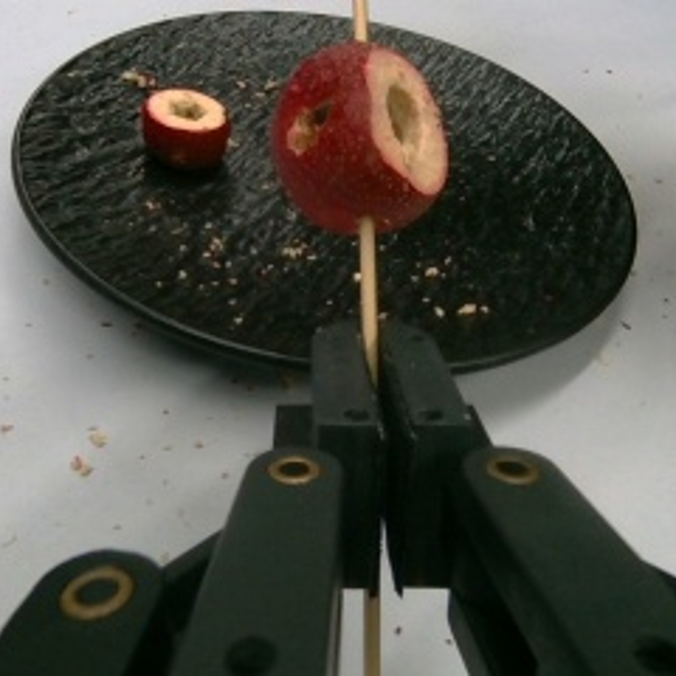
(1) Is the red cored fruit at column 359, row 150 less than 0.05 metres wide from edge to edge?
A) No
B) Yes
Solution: B
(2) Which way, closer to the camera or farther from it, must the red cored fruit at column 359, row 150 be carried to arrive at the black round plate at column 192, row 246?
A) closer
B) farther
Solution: B
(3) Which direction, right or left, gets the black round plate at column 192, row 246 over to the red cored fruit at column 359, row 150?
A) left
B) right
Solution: B
